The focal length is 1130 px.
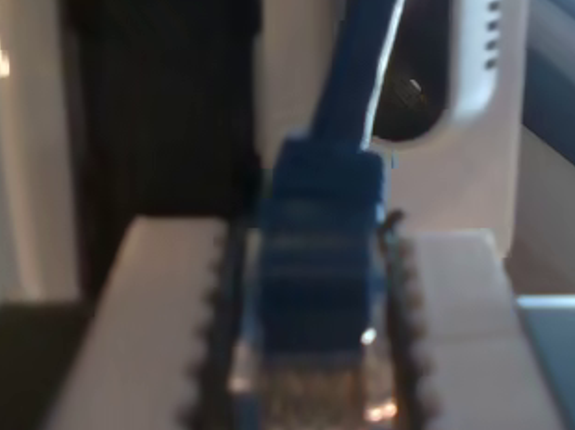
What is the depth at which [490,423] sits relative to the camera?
8.3cm

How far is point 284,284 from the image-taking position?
109 mm

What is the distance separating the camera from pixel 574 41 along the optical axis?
238.8cm

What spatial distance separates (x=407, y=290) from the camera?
4.18 inches

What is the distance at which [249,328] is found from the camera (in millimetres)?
109

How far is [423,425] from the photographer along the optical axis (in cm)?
8.4
